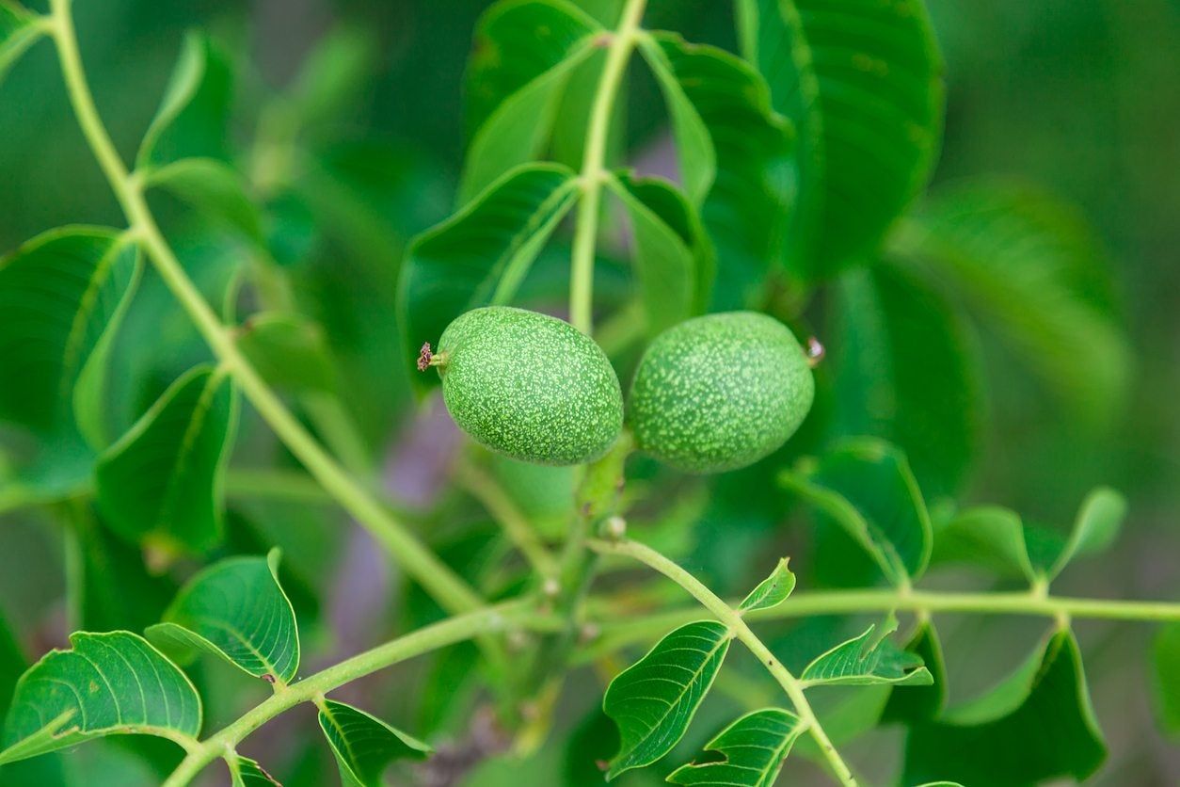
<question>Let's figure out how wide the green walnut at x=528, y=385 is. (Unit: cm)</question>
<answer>3.4 centimeters</answer>
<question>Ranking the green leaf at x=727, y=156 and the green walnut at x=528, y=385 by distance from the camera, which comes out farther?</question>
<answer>the green leaf</answer>
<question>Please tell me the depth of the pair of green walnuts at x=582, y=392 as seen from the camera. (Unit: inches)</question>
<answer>11.6 inches</answer>
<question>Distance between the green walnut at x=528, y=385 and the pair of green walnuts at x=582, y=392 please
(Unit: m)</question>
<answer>0.010 meters</answer>
